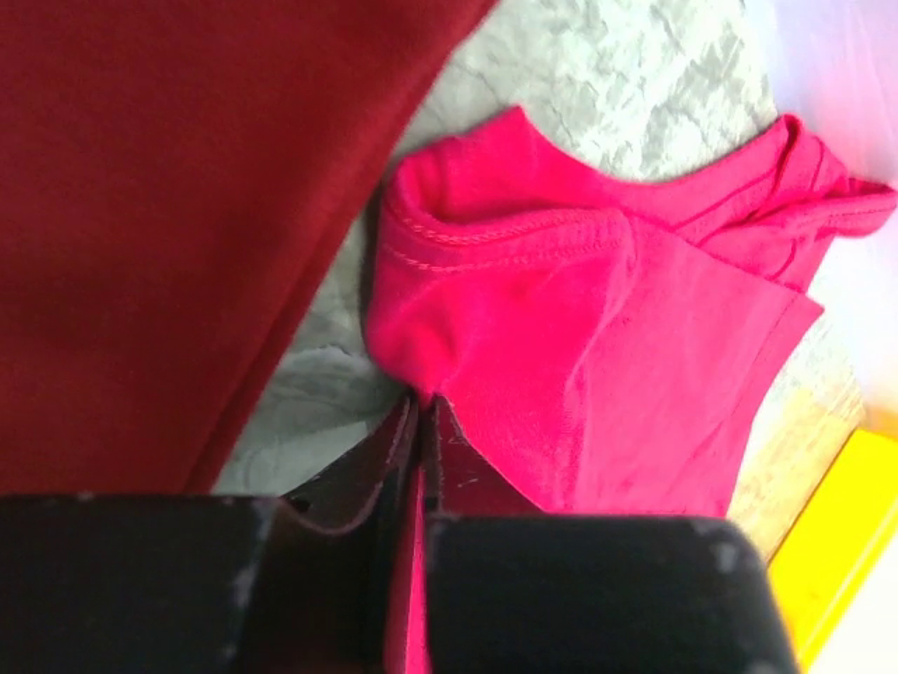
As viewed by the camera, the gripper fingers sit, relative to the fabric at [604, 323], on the left.
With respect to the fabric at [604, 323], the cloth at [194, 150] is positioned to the left in the frame.
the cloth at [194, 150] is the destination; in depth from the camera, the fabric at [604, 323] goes closer
